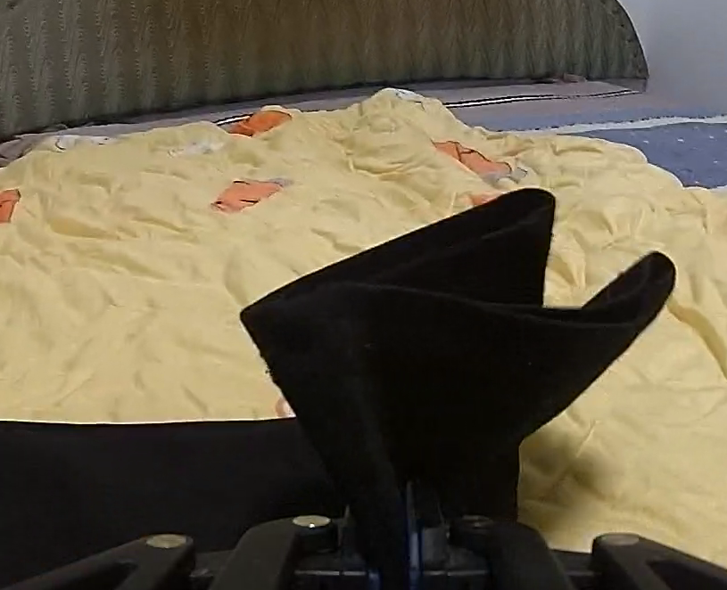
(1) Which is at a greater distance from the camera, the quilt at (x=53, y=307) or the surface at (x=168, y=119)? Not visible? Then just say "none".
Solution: surface at (x=168, y=119)
